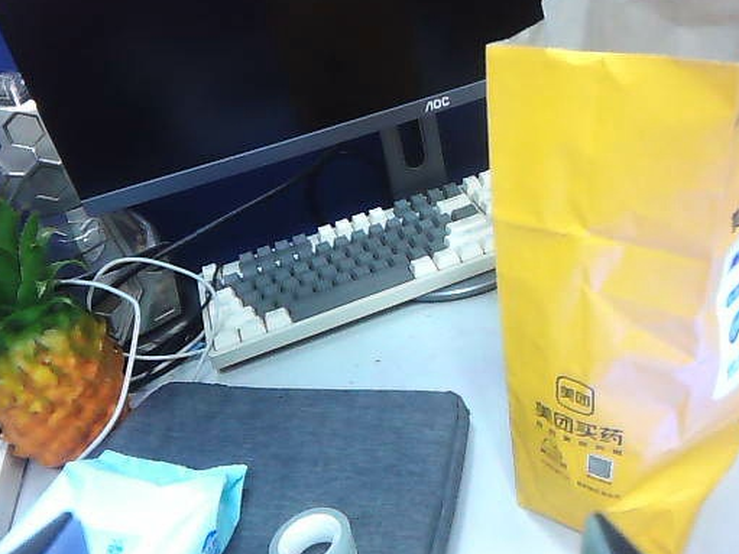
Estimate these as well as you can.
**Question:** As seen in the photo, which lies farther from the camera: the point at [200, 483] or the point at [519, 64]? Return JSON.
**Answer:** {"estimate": "point at [200, 483]"}

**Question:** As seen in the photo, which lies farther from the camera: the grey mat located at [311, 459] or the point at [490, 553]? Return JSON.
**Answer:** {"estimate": "grey mat located at [311, 459]"}

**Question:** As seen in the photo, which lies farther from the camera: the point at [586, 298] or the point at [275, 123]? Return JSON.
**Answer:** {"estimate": "point at [275, 123]"}

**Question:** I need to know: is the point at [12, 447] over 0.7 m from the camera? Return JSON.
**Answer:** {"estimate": false}

